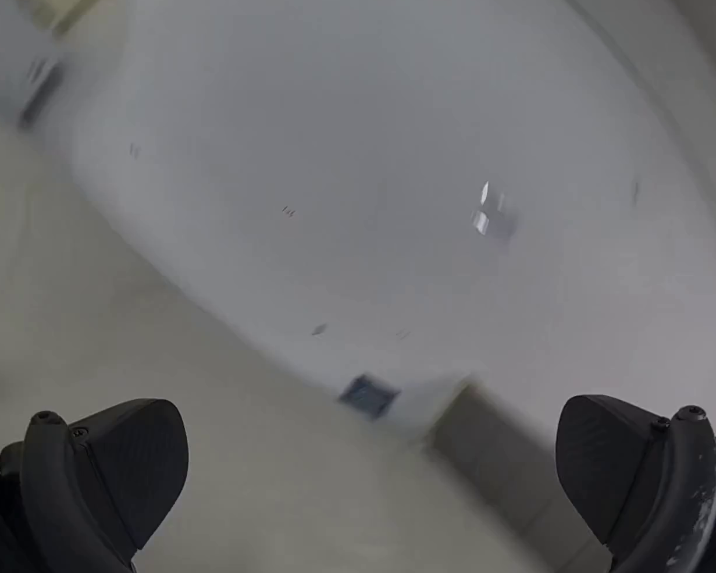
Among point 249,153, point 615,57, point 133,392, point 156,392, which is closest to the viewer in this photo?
point 133,392

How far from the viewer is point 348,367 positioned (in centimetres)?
122.6

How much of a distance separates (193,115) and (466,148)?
1096 millimetres

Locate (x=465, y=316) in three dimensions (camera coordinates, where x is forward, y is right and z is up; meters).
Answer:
(1.286, 0.431, -0.129)

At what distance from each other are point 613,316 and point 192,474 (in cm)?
191.7

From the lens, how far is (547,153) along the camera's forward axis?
1284 millimetres

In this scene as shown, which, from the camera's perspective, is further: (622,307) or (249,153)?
(622,307)

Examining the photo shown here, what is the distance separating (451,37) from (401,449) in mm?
1661

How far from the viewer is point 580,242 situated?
1.358 meters

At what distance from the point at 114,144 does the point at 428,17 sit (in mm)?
1453

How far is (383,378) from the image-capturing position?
125.4 centimetres

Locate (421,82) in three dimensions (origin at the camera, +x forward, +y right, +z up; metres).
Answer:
(1.156, 0.255, 0.831)

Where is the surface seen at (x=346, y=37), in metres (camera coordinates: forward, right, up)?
(1.084, -0.062, 1.005)

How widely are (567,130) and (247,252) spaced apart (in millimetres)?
1581

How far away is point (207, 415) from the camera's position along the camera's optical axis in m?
0.568

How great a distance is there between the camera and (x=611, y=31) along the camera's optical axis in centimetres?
120.0

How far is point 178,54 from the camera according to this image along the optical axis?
983 mm

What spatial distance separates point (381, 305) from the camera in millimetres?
1224

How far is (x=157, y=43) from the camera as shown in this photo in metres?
0.957

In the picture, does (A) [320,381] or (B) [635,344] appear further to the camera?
(B) [635,344]

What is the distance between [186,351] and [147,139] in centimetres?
85.6

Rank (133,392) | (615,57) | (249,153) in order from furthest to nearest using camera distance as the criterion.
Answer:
(615,57), (249,153), (133,392)

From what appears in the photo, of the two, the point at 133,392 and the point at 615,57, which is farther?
the point at 615,57
